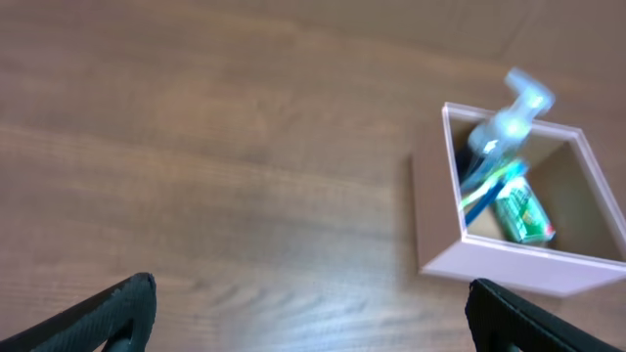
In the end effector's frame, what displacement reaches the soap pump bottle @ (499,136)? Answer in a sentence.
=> Go 8.4 inches right, 1.8 inches down and 11.0 inches forward.
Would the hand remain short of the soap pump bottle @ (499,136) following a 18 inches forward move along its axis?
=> No
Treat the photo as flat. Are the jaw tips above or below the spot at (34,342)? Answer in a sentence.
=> In the photo, the jaw tips are above the spot at (34,342).
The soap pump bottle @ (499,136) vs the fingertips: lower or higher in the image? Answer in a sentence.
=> In the image, the soap pump bottle @ (499,136) appears higher than the fingertips.
